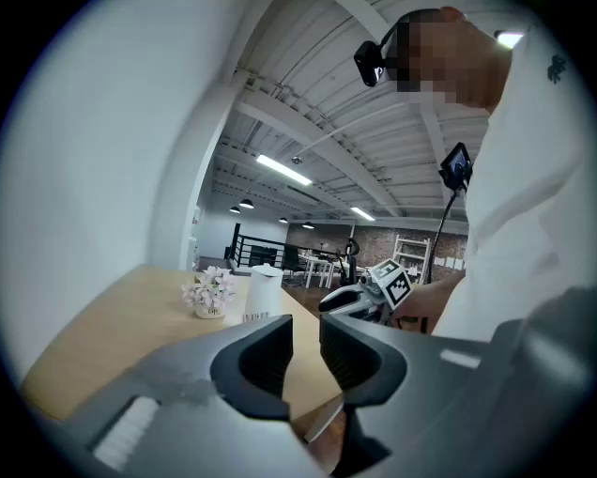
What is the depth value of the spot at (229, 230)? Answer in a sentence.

It's roughly 4.2m from the lens.

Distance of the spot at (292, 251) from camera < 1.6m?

No

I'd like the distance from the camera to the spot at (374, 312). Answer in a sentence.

It's about 0.3m away.

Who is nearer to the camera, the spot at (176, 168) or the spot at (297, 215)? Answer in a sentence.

The spot at (176, 168) is in front.

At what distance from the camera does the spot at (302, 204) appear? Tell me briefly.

Approximately 4.7m.

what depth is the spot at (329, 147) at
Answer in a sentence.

The depth is 2.0m.

